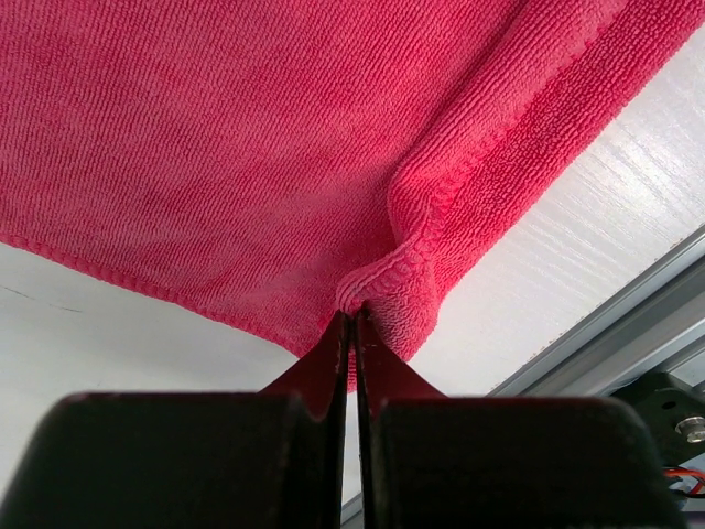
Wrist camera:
Operator: What's the distance from my viewpoint to the spot at pixel column 153, row 83?
Robot: The range from the camera to the spot at pixel column 153, row 83 is 11.3cm.
Operator: Checking: how far is the spot at pixel column 512, row 187 from my camera right now?
Robot: The spot at pixel column 512, row 187 has a depth from the camera of 13.0cm.
Operator: What distance separates the spot at pixel column 88, row 171 from the camera?
Robot: In camera coordinates, the spot at pixel column 88, row 171 has a depth of 12.7cm.
Operator: How much distance separates the camera from the spot at pixel column 152, row 336?
Robot: The estimated depth of the spot at pixel column 152, row 336 from the camera is 17.1cm.
Operator: Along the viewing direction, how far away is the spot at pixel column 442, row 323?
Robot: The camera sees the spot at pixel column 442, row 323 at a depth of 17.2cm.
